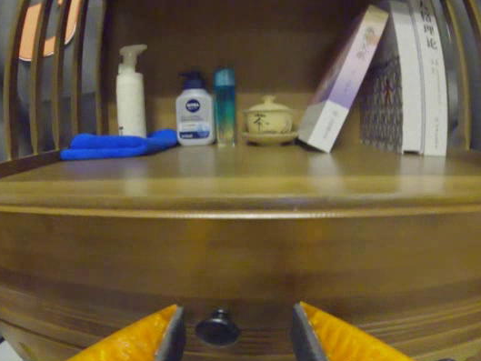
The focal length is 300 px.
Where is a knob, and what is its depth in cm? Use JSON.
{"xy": [218, 328], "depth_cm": 14.9}
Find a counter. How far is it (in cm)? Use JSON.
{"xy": [253, 185], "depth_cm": 18.3}
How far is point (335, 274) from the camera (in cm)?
15.2
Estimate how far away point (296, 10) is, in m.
0.407
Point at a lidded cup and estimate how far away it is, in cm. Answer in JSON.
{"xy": [269, 118], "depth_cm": 40.5}
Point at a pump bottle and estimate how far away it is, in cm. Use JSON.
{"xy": [130, 91], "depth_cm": 40.7}
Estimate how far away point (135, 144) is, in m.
0.357
